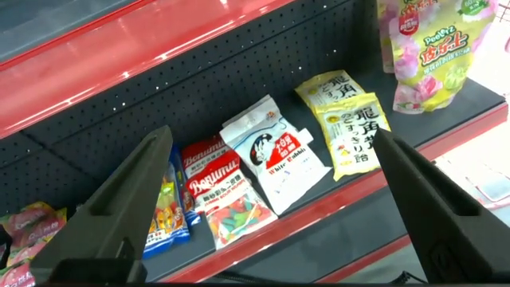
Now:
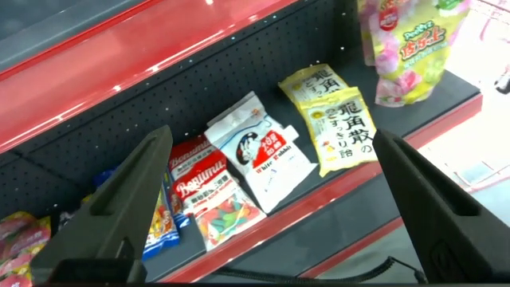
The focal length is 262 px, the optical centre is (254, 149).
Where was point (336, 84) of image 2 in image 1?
[353, 89]
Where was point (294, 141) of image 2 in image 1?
[308, 144]
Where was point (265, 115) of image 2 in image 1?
[280, 118]
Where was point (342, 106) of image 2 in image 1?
[358, 111]
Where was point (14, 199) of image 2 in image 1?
[36, 189]
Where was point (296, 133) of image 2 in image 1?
[311, 136]
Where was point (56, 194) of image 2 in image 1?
[74, 186]
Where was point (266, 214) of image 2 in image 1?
[277, 215]
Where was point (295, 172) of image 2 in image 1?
[308, 175]
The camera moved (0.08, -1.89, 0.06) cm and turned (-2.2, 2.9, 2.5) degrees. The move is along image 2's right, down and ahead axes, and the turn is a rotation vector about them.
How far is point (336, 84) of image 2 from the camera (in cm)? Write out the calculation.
In image 1: (353, 89)
Lens distortion: small
With the camera's turn undone = (353, 89) rotated by (2.2, -2.9, -2.5) degrees = (336, 75)
Parallax in y = 75 − 84 = -9 px, too small to triangulate
Depth ≈ 60.3 cm
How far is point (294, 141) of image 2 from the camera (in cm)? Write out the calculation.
In image 1: (308, 144)
Lens distortion: small
With the camera's turn undone = (308, 144) rotated by (2.2, -2.9, -2.5) degrees = (294, 132)
Parallax in y = 132 − 141 = -9 px, too small to triangulate
Depth ≈ 56.3 cm
